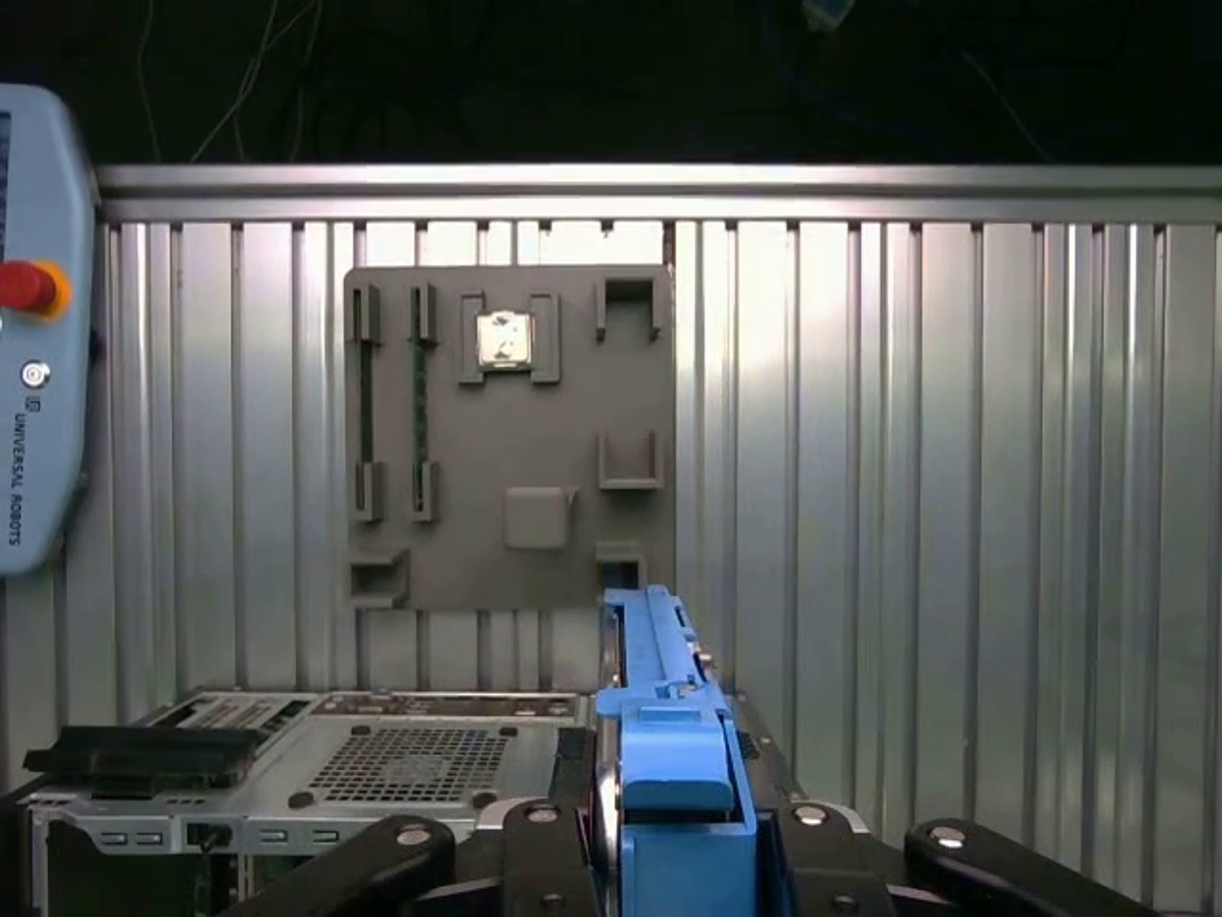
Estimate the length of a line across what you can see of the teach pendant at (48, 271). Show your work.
Actual span ~ 27.8 cm
Endpoints: (48, 92), (48, 556)
Span in the image = 556 - 92 = 464 px
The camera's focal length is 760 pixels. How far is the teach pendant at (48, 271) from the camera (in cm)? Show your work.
Depth = focal length * actual span / span in the image = 760 * 27.8 / 464 = 45.5 cm
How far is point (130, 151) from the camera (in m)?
1.29
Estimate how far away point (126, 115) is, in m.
1.29
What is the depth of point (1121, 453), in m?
0.48
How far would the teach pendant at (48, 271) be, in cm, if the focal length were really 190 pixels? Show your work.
Depth = focal length * actual span / span in the image = 190 * 27.8 / 464 = 11.4 cm
